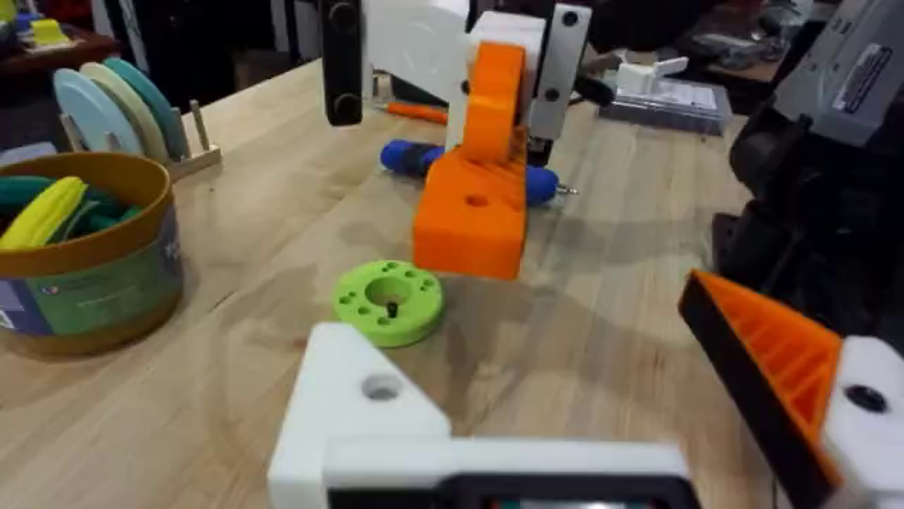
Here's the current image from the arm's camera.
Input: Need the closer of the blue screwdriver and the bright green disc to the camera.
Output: the bright green disc
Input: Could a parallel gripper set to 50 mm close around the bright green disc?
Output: no
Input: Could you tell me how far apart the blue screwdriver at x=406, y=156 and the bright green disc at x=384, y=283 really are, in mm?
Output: 218 mm
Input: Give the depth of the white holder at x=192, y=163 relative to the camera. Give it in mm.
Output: 582 mm
